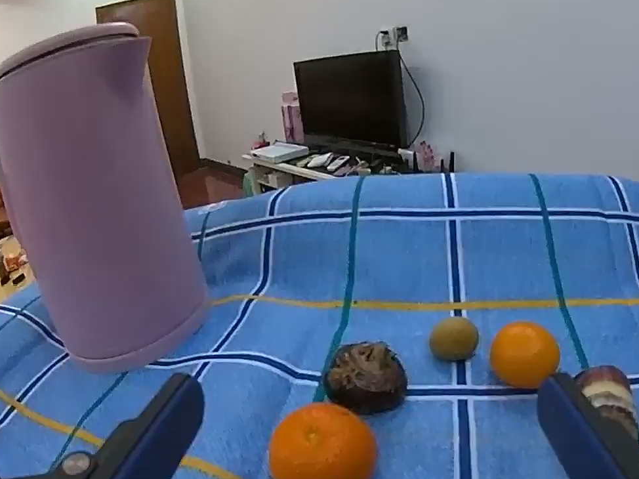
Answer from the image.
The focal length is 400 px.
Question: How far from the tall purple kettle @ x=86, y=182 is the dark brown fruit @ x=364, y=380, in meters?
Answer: Around 0.203 m, point to point.

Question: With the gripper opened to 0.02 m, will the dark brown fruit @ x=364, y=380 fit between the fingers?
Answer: no

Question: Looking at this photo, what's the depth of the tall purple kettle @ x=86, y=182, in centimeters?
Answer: 19.8 cm from the camera.

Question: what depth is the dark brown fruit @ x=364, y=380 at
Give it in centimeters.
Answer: About 20.0 cm.

